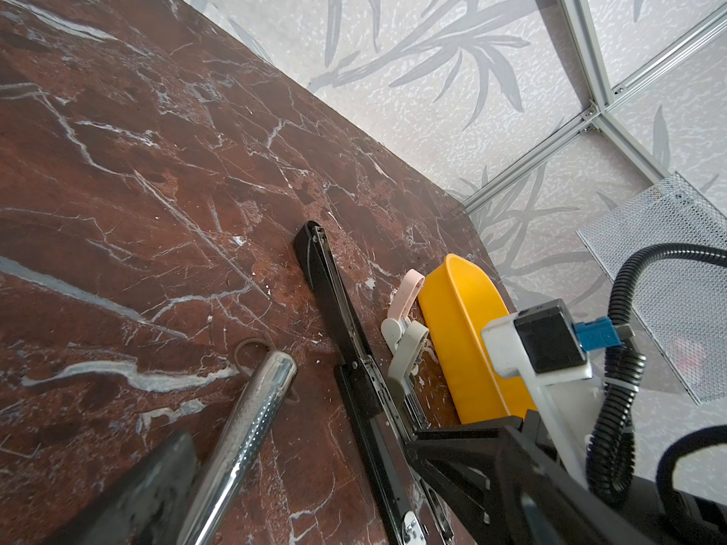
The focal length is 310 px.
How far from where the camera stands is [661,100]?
0.730 m

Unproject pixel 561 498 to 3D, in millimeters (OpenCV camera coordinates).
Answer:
(42, 45, 69)

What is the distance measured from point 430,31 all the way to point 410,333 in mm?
541

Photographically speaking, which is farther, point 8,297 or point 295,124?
point 295,124

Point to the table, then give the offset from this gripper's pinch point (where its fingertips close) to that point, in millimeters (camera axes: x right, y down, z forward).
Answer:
(98, 189), offset (-180, -105, 109)

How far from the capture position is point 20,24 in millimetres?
217

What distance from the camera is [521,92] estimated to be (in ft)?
2.372

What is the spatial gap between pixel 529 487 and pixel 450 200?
84.4 cm

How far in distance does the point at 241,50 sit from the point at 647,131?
87.5 cm

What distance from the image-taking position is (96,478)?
0.140 metres

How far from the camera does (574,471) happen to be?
17.1cm

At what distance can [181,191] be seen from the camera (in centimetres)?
25.1

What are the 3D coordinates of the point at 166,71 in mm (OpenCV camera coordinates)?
(-209, -198, 308)

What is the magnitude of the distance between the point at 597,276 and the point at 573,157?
0.980 ft

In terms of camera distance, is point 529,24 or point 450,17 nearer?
point 450,17

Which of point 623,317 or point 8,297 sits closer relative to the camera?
point 8,297

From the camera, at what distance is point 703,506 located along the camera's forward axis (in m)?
0.167

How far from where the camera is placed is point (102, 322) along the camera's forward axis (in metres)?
0.170
